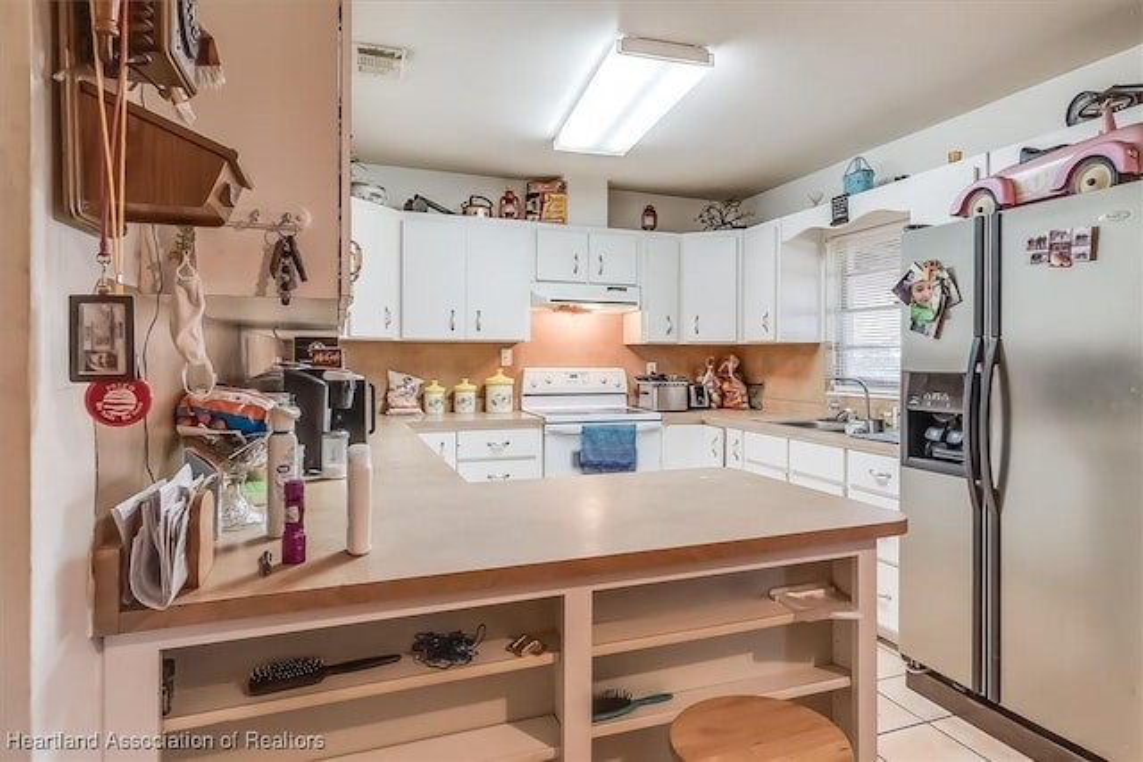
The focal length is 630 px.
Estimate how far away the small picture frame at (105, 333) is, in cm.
71.5
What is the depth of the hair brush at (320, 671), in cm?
107.6
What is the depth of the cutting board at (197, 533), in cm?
95.4
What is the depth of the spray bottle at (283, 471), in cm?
119.1
